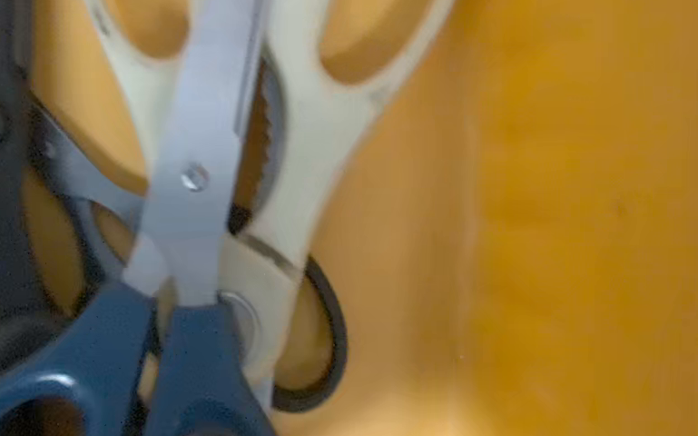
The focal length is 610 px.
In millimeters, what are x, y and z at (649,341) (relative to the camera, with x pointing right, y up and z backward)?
(41, -16, -92)

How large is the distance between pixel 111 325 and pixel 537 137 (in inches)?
3.32

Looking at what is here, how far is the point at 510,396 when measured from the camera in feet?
0.426

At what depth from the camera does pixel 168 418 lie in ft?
0.326

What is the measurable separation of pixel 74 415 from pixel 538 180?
0.104m

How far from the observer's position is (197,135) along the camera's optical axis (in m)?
0.108

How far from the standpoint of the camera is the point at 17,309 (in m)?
0.111

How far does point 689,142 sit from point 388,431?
0.085 metres

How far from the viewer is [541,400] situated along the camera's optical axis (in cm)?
12.0

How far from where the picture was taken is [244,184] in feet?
0.420

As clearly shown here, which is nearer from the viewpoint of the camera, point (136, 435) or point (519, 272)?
point (136, 435)

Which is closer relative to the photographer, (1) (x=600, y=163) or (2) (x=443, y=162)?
(1) (x=600, y=163)

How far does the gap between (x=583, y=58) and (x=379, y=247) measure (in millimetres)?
54

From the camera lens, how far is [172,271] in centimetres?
10.7

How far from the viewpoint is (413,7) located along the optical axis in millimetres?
136

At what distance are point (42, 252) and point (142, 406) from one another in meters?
0.044

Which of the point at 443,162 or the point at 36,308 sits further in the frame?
the point at 443,162

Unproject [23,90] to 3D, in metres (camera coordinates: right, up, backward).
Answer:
(-0.065, 0.024, -0.114)

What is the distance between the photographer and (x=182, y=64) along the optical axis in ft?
0.356

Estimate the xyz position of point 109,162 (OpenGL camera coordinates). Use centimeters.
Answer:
(-5.3, 1.1, -12.7)

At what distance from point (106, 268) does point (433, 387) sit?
0.252 ft
